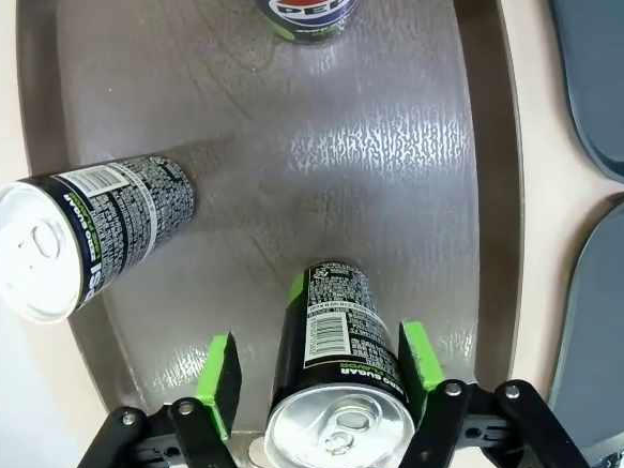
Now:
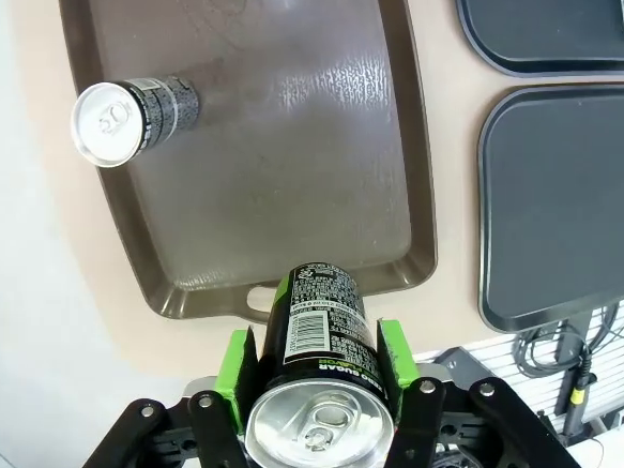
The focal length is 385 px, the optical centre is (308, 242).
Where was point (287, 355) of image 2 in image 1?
on the gripper
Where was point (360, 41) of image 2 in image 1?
[437, 123]
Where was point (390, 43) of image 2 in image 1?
[478, 129]
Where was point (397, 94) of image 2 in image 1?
[482, 204]
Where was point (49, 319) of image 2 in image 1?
[15, 419]
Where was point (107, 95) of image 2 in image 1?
[27, 206]
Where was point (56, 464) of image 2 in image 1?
out of view
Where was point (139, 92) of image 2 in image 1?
[82, 203]
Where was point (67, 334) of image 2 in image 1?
[36, 439]
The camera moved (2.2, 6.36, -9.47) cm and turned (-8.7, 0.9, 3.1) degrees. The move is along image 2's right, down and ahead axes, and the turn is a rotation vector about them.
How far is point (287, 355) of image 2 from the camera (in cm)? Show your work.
Same point in image 1: it moves with the camera, so can't triangulate
Depth by eye ≈ 11.6 cm
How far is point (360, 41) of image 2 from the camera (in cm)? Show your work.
Same point in image 1: (437, 123)
Lens distortion: too large to triangulate
Depth by eye ≈ 28.3 cm
